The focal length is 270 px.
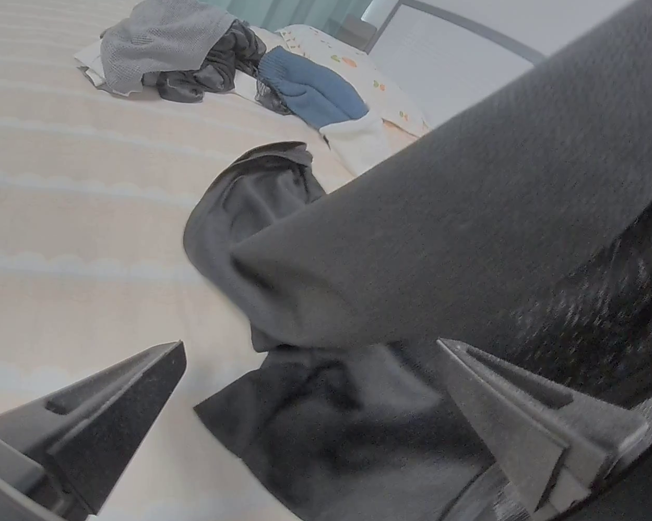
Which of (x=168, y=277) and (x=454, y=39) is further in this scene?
(x=454, y=39)

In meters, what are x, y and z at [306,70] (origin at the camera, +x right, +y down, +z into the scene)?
(-0.030, -0.326, 0.394)

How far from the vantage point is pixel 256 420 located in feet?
0.486

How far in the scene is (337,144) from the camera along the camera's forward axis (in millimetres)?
415

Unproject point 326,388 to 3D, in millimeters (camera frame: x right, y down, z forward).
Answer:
(1, 85, 176)

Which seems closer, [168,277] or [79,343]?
[79,343]

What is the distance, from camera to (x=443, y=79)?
2.484ft

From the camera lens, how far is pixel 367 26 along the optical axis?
3.529ft

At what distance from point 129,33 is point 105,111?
111mm

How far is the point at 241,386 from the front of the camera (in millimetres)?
157

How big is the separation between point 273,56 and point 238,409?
1.667 feet

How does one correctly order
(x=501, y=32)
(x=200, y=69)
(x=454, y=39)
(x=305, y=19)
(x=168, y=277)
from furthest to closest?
(x=305, y=19) > (x=454, y=39) > (x=501, y=32) > (x=200, y=69) > (x=168, y=277)

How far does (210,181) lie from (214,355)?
0.559ft

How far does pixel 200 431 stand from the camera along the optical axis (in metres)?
0.139

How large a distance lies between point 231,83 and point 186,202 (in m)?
0.289

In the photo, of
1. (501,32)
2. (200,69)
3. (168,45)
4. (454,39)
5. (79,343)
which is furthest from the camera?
(454,39)

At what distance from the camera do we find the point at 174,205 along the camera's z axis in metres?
0.211

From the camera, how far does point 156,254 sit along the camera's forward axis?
181mm

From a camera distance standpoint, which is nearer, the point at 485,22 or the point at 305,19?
the point at 485,22

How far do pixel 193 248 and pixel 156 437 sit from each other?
0.438ft

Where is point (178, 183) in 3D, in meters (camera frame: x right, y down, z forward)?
(-0.139, -0.069, 0.226)

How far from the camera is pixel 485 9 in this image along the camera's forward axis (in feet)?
1.983

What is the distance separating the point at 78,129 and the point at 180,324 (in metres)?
0.227
